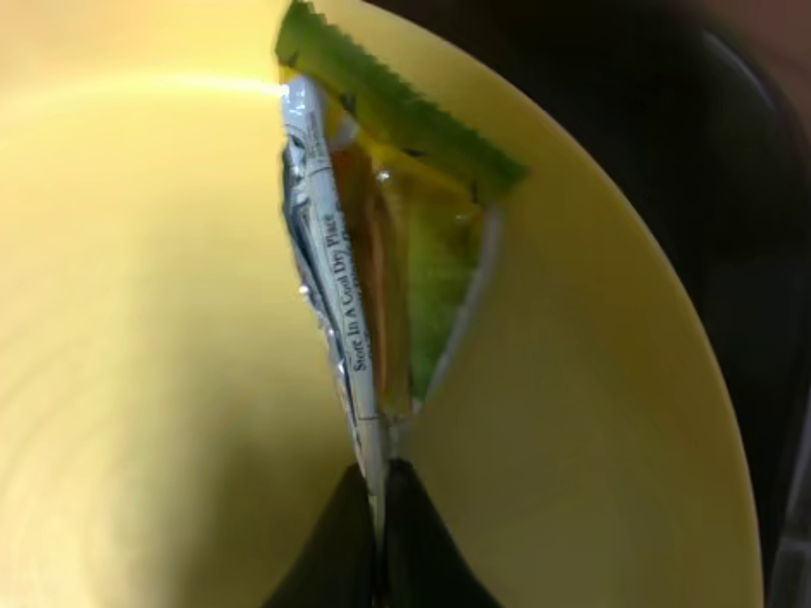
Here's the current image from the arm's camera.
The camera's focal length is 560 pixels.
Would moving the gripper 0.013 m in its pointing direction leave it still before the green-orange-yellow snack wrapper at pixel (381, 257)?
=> Yes
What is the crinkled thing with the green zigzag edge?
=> A food packet or wrapper
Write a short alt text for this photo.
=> A black gripper holds a crumpled, colorful wrapper over a round yellow dish.
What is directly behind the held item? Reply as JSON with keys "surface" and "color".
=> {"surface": "round plate or shallow bowl", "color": "yellow"}
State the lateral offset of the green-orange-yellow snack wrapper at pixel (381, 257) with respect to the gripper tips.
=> 0.003 m to the right
